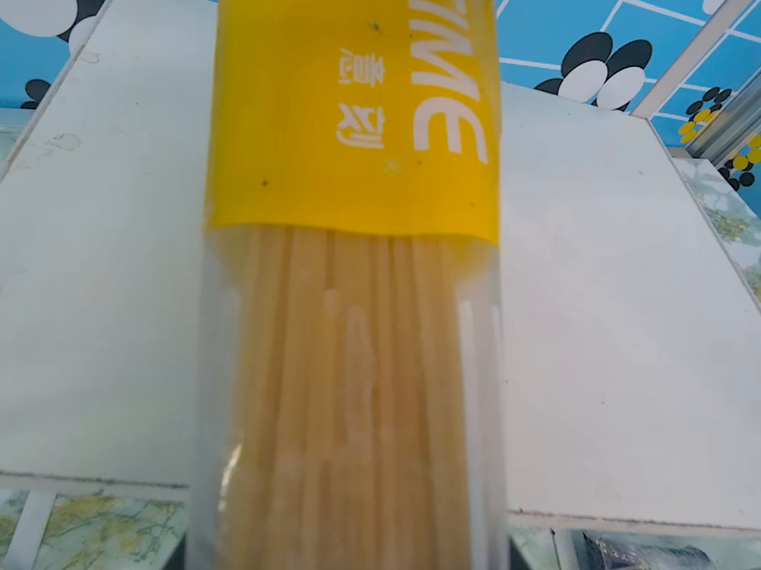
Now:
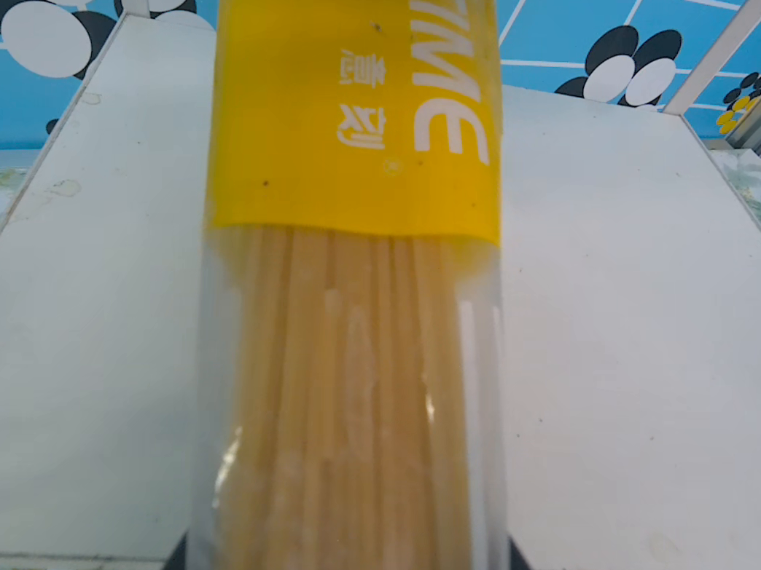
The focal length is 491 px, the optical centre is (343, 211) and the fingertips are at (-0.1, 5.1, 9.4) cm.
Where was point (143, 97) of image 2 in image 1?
[141, 62]
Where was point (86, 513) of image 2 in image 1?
[87, 441]
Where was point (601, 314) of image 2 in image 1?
[567, 297]
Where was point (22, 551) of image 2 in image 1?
[28, 471]
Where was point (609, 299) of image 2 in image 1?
[576, 284]
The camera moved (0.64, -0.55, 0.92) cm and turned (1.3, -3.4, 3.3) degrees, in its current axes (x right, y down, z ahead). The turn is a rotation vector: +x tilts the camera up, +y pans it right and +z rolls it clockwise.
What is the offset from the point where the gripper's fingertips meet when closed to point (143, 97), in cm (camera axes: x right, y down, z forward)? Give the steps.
Match in image 1: (141, 62)
Lens distortion: small
Corrected for the turn = (141, 62) rotated by (-1.3, 3.4, -3.3) degrees = (168, 88)
Disparity in x = 168 - 143 = 25 px
Pixels from centre = 168 - 343 = -175 px
Depth = (focal length * move right - pixels from centre * move ahead) / disparity = (491 * 0.64 - (-175) * 0.92) / 25 = (314.24 - (-161)) / 25 = 475.24 / 25 = 19.0 cm
Right of the camera: about -7.8 cm
Down from the camera: about -4.1 cm
Offset = (right, down, depth) - fingertips = (-7.8, -4.1, 19.0) - (-0.1, 5.1, 9.4) = (-7.7, -9.2, 9.6) cm
Between the fingers? no
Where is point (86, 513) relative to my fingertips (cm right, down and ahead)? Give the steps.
Match in image 1: (87, 441)
Lens distortion: small
Corrected for the turn = (87, 441) rotated by (-1.3, 3.4, -3.3) degrees = (134, 461)
Disparity in y = 461 - 513 = -52 px
Pixels from centre = 461 - 211 = 250 px
Depth = (focal length * move down - pixels from centre * move ahead) / disparity = (491 * (-0.55) - 250 * 0.92) / (-52) = (-270.05 - 230) / (-52) = -500.05 / (-52) = 9.6 cm
Right of the camera: about -5.1 cm
Down from the camera: about 5.6 cm
Offset = (right, down, depth) - fingertips = (-5.1, 5.6, 9.6) - (-0.1, 5.1, 9.4) = (-5.0, 0.5, 0.2) cm
Between the fingers? no
